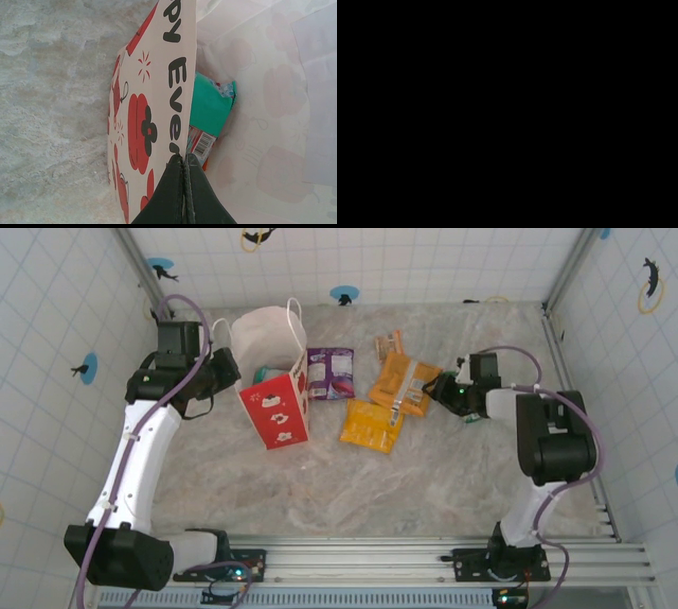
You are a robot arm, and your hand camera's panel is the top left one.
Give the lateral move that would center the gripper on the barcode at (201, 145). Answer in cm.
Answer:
Best guess: 2.4 centimeters to the right.
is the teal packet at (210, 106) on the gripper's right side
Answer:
Yes.
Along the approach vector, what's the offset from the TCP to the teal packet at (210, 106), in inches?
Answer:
Looks like 6.4 inches.
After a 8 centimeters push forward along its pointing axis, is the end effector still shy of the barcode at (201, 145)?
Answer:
Yes.
